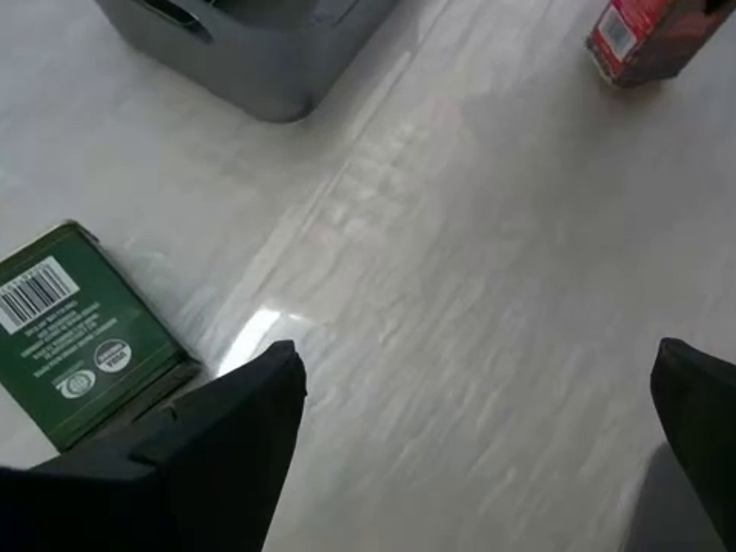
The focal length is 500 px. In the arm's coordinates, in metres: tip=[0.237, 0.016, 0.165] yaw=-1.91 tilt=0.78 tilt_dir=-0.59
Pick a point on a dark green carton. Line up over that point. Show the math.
Dark green carton: at (51, 316)
Going straight down, the gripper lands at: (376, 441)
Offset right in the image ≈ -0.148 m
Offset up in the image ≈ 0.043 m
Image right, in the arm's axes = (cos(yaw), sin(yaw)) = (cos(-1.91), sin(-1.91)) = (-0.333, -0.943)
Image up, in the arm's axes = (-sin(yaw), cos(yaw)) = (0.943, -0.333)
Move = offset right * image right + offset up * image up = -0.148 * (-0.333, -0.943) + 0.043 * (0.943, -0.333) = (0.090, 0.125) m
New position = tip + move = (0.237, 0.016) + (0.090, 0.125) = (0.327, 0.141) m
Distance to move = sqrt(0.090^2 + 0.125^2) = 0.154 m
Lined up before moving (within 0.02 m)? 0.154 >= 0.02, so no
